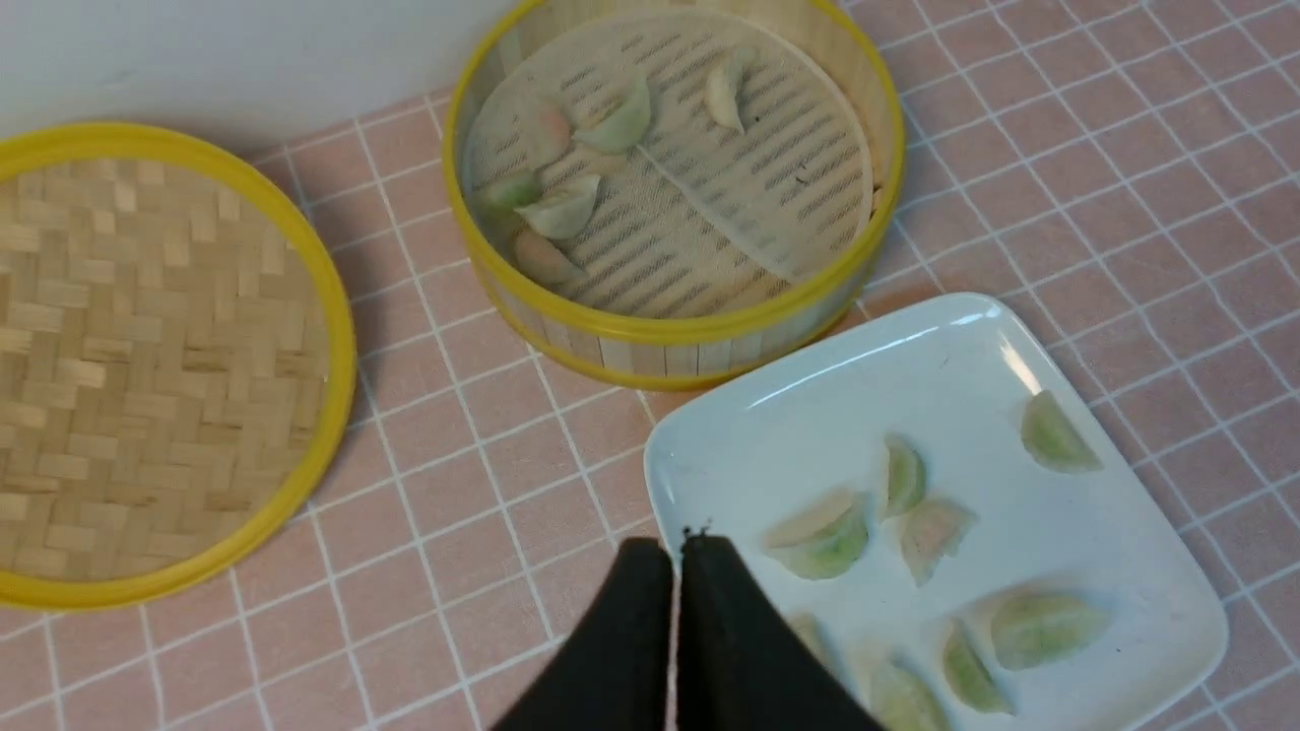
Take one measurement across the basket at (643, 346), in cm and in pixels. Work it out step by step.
Actual size ≈ 24.3 cm
Opposite edges: (449, 195), (898, 195)
Size in pixels = 898 - 449 = 449 px
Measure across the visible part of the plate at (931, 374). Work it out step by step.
Actual size ≈ 18.4 cm
Opposite edges: (824, 627), (1103, 430)
Size in pixels = √((1103 - 824)² + (627 - 430)²) = 342 px
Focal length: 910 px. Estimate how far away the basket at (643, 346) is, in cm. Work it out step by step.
Depth = focal length × actual size / size in pixels = 910 × 24.3 / 449 = 49.2 cm
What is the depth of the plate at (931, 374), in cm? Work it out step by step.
Depth = focal length × actual size / size in pixels = 910 × 18.4 / 342 = 49.0 cm
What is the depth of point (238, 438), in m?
0.509
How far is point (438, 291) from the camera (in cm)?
55.6
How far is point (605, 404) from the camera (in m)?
0.523
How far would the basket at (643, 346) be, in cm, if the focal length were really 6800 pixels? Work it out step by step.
Depth = focal length × actual size / size in pixels = 6800 × 24.3 / 449 = 368.0 cm
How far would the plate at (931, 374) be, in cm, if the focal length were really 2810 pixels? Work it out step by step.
Depth = focal length × actual size / size in pixels = 2810 × 18.4 / 342 = 151.2 cm
